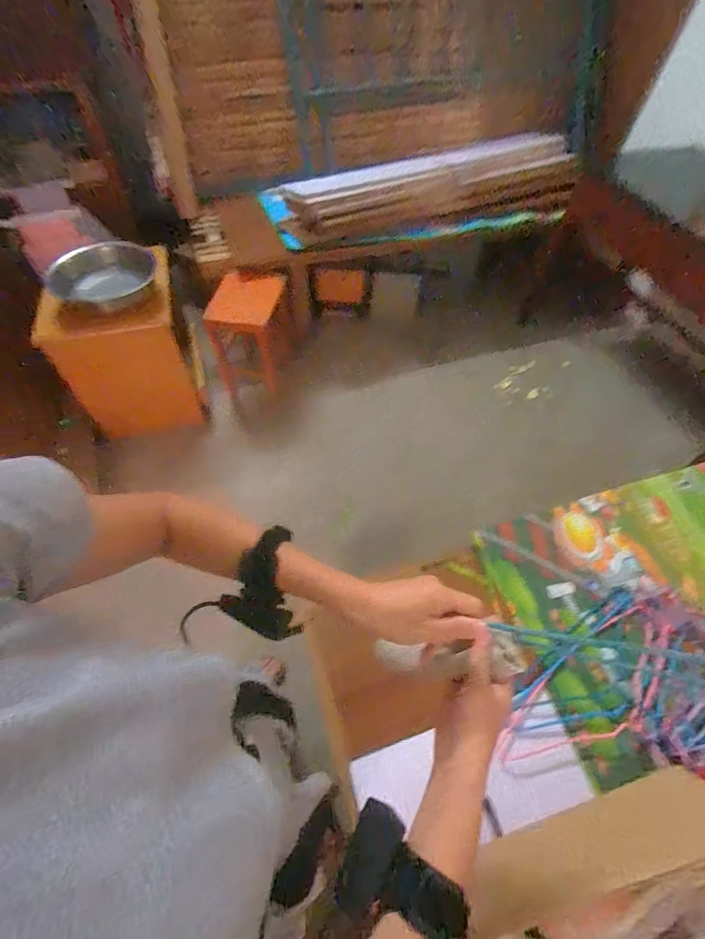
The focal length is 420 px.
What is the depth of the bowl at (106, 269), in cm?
147.5
